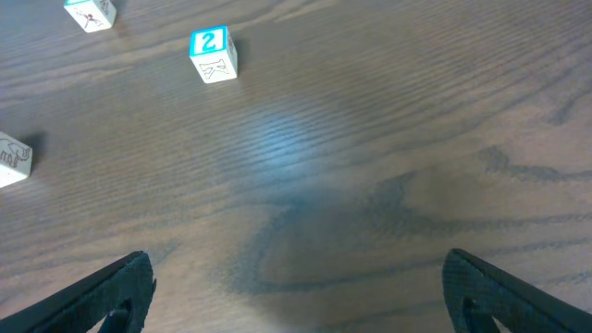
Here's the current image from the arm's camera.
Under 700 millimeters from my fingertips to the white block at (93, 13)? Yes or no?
yes
